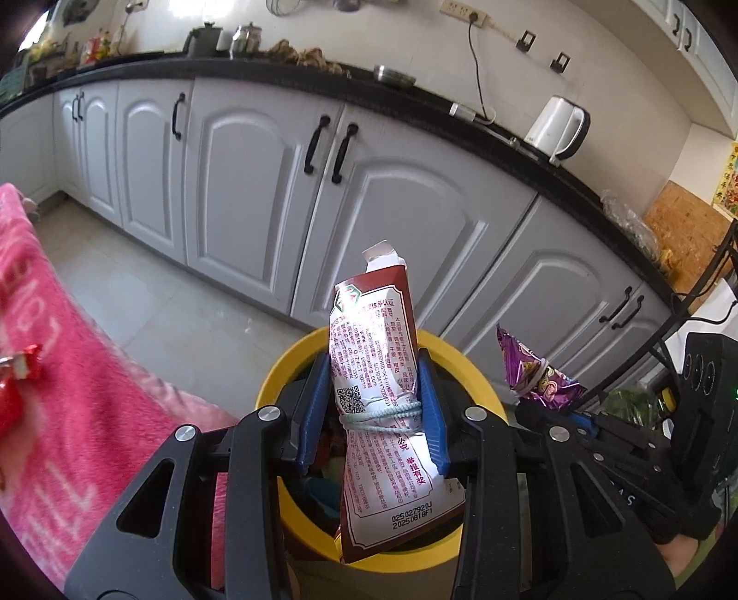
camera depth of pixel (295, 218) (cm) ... 60.9
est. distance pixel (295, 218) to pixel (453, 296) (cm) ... 40.1
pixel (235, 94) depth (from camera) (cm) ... 44.6
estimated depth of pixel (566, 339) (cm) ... 62.3
